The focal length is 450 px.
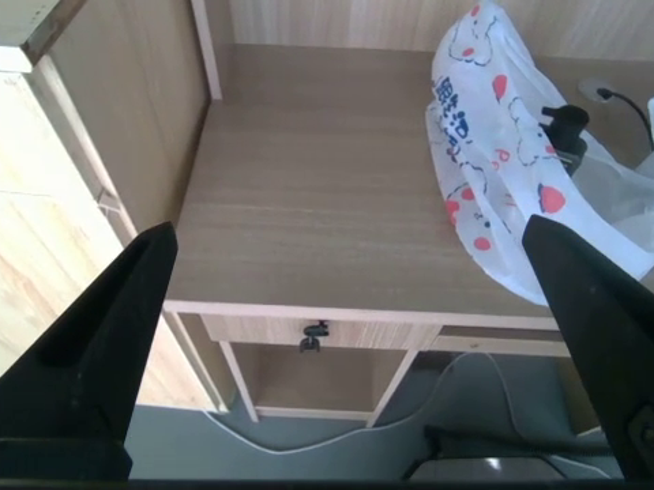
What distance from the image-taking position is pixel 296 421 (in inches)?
41.63

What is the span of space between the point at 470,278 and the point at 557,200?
118mm

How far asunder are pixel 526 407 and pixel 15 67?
3.894ft

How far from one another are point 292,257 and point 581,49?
58.3 cm

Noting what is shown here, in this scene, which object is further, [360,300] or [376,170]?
[376,170]

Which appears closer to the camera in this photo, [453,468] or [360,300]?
[360,300]

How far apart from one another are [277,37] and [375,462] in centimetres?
88.9

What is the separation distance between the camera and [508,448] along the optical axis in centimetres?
105.6

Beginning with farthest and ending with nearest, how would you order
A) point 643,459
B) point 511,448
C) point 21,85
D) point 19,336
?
1. point 511,448
2. point 19,336
3. point 21,85
4. point 643,459

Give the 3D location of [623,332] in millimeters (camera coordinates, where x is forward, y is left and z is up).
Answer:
(92, -58, -17)

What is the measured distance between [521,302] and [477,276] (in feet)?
0.164

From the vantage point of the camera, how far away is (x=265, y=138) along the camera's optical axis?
0.601m

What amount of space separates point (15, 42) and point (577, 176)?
0.582 meters

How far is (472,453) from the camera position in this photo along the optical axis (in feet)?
3.427

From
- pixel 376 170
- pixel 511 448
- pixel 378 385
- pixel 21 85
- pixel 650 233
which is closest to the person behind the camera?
pixel 21 85

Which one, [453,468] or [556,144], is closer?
[556,144]

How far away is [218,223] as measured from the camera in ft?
1.695

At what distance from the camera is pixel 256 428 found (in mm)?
1044

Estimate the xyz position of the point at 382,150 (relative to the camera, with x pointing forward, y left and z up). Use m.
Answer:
(0.603, -0.069, 0.123)

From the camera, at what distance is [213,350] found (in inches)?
32.28

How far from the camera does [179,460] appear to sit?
3.264 ft

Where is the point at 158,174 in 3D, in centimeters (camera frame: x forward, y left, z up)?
(49.9, 19.0, 7.8)

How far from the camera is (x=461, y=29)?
1.800ft
